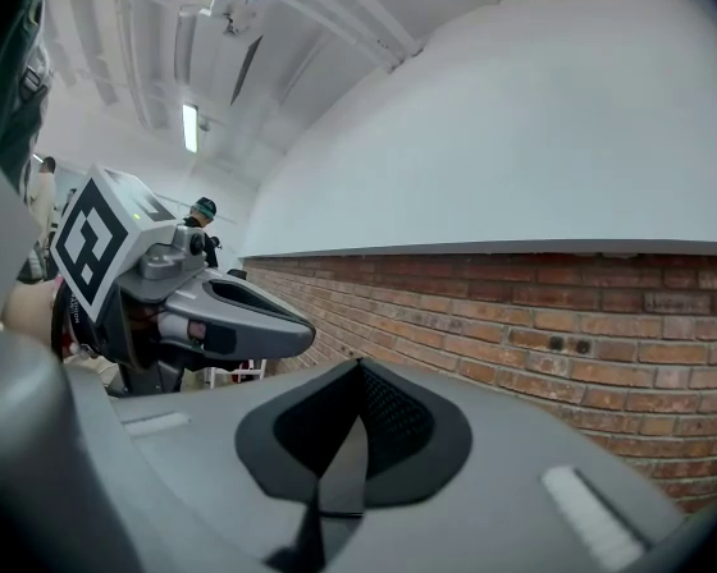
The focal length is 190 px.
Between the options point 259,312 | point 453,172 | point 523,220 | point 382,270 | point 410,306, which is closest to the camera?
point 259,312

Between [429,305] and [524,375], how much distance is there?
0.348m

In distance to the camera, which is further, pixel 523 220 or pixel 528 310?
pixel 528 310

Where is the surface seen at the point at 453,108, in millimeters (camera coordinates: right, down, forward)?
(343, -632, 476)

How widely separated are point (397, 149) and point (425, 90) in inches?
13.98

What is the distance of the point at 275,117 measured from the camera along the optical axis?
1.663 meters

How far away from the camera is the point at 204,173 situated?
9.047 feet

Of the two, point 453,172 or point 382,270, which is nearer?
point 453,172

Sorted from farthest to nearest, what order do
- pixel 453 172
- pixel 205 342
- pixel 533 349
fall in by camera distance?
pixel 453 172, pixel 533 349, pixel 205 342

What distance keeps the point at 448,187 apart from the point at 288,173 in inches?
78.49

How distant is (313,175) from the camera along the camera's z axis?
4.249 ft

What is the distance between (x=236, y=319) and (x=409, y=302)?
63.7cm

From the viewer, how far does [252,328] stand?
0.362 ft

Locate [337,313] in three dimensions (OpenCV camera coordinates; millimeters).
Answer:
(-108, 141, 983)

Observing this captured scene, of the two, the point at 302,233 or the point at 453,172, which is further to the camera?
the point at 302,233

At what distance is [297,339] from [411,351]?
594 mm

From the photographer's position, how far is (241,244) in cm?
337.3

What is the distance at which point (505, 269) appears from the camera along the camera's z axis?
0.460 metres

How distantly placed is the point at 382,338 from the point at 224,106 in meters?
3.005

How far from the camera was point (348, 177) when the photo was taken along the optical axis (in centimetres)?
90.1

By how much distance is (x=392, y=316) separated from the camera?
2.400 ft

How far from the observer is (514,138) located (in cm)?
33.3

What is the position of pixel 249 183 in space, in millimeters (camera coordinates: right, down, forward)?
(-2280, -2072, 3334)
